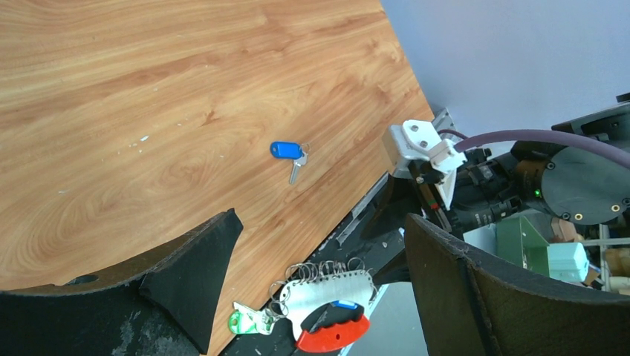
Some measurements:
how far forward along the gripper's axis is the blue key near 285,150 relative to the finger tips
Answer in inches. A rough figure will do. about 8 in
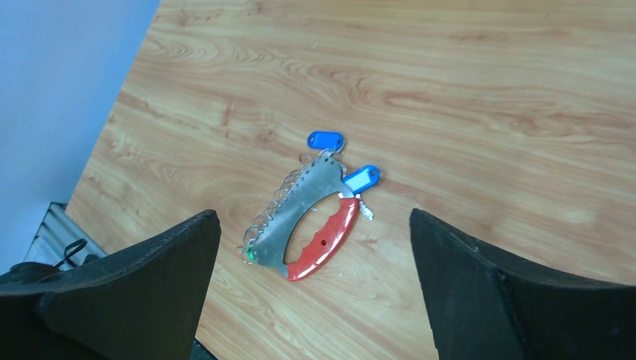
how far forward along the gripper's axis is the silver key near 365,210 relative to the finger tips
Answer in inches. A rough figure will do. about 4 in
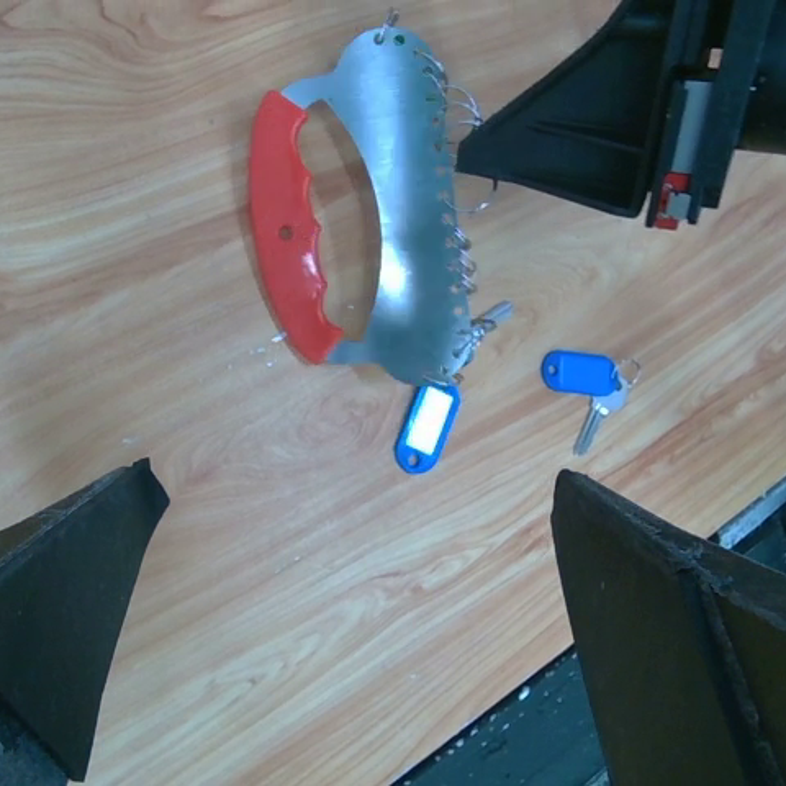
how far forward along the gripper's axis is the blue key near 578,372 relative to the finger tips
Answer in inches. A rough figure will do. about 7 in
